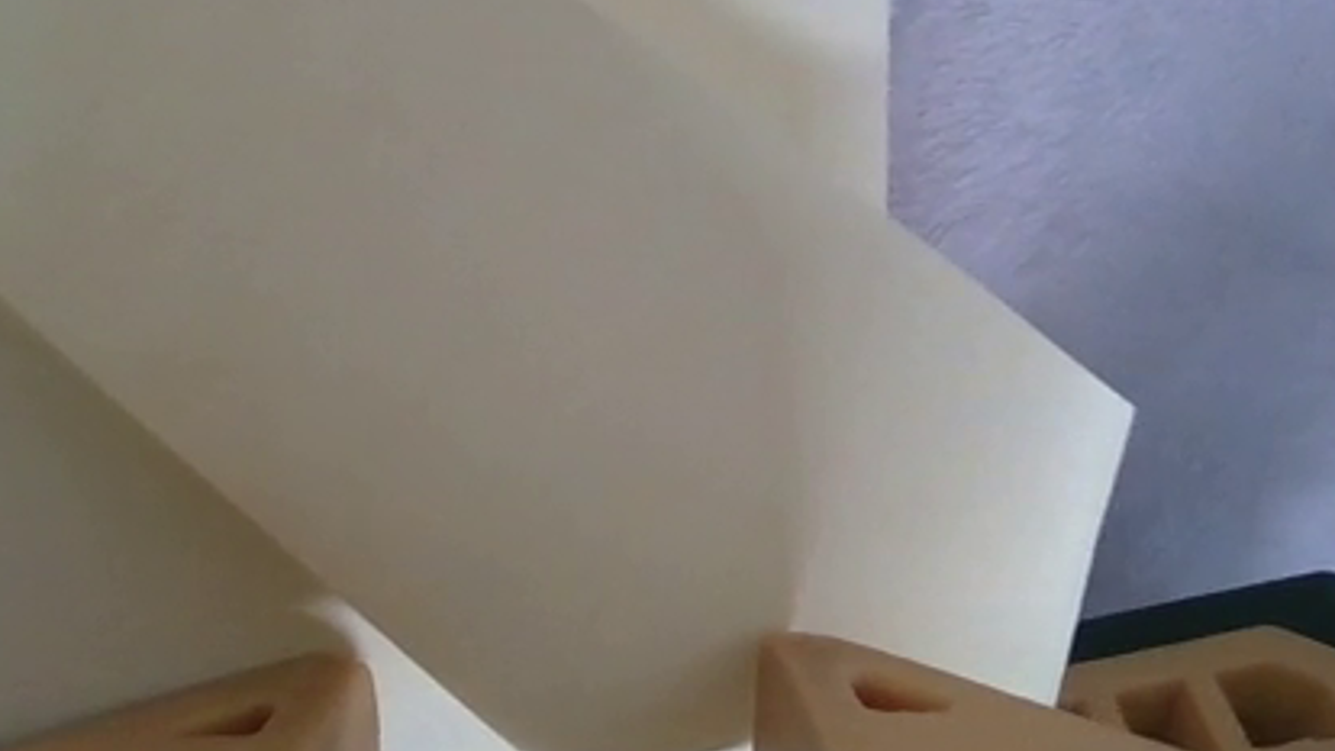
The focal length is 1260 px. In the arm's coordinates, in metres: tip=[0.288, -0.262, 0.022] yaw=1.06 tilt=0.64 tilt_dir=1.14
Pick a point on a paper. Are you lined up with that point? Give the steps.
Paper: pixel (327, 182)
Spot straight below the gripper: (549, 695)
Offset right in the image ≈ -0.015 m
Offset up in the image ≈ 0.043 m
Image right, in the arm's axes = (cos(yaw), sin(yaw)) = (cos(1.06), sin(1.06)) = (0.489, 0.872)
Image up, in the arm's axes = (-sin(yaw), cos(yaw)) = (-0.872, 0.489)
Move = offset right · image right + offset up · image up = -0.015 · (0.489, 0.872) + 0.043 · (-0.872, 0.489) = (-0.045, 0.008) m
Target = tip + move = (0.288, -0.262) + (-0.045, 0.008) = (0.243, -0.254) m
Length of the move = √((-0.045)² + 0.008²) = 0.046 m
Lined up (within 0.02 m)? 0.046 ≥ 0.02, so no
